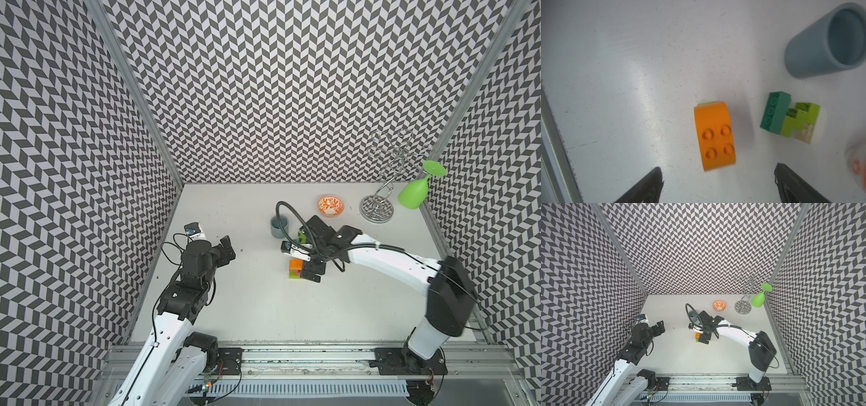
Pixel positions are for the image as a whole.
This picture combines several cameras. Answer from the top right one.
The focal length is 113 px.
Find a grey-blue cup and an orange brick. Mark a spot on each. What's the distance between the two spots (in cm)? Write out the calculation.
Grey-blue cup: at (825, 40), depth ≈ 13.2 cm
Orange brick: at (715, 135), depth ≈ 10.3 cm
Gap in the image plane ≈ 16.1 cm
Depth gap = 13.2 - 10.3 = 2.9 cm
Total distance = √(gap in the image plane² + depth gap²) = √(16.1² + 2.9²) = 16.4 cm
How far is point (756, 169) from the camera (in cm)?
21.0
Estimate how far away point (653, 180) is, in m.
0.081
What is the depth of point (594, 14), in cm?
16.5
